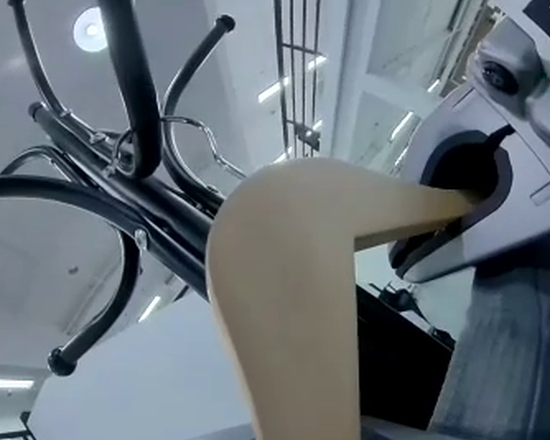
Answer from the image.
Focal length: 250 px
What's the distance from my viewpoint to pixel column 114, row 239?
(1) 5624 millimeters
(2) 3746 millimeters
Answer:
(1)
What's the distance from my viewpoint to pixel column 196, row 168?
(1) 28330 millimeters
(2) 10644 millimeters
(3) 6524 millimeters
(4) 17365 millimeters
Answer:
(3)
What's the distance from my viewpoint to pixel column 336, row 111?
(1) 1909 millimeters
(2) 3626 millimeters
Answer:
(2)
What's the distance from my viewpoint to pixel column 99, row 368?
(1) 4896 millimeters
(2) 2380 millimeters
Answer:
(2)
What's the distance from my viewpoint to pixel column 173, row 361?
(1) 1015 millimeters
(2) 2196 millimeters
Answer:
(2)
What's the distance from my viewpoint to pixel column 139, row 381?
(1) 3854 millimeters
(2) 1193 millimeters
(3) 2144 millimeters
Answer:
(3)
